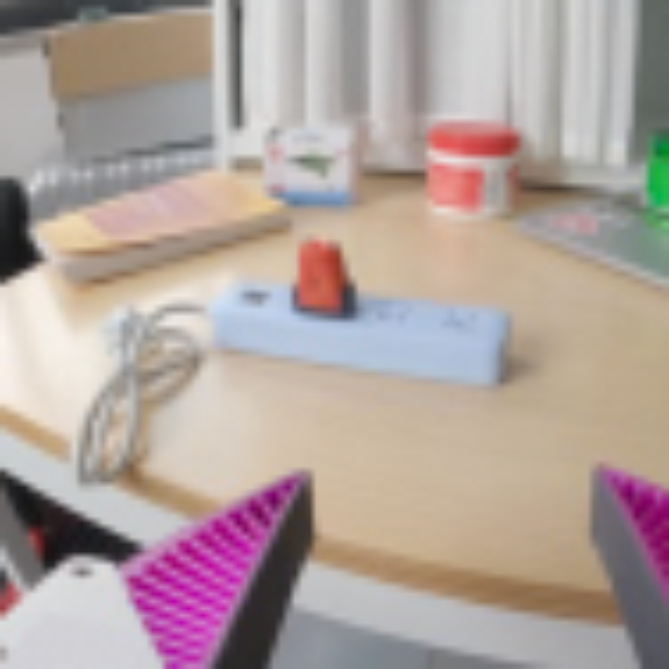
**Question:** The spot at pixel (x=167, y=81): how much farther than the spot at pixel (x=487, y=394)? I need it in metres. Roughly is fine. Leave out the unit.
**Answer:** 0.65

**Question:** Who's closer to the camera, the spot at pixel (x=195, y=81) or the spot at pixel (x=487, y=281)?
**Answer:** spot at pixel (x=487, y=281)

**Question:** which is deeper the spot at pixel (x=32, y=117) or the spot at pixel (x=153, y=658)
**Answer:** spot at pixel (x=32, y=117)

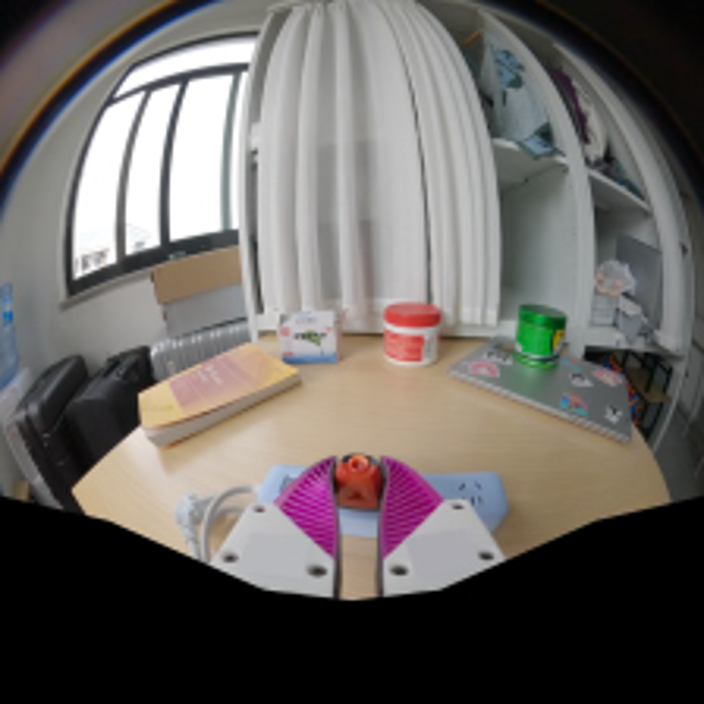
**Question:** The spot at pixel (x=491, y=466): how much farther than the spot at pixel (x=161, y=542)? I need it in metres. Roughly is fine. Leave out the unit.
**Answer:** 0.08

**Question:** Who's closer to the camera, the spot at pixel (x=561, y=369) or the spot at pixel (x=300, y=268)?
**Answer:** spot at pixel (x=561, y=369)

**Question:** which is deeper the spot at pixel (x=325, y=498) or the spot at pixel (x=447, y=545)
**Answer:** spot at pixel (x=325, y=498)

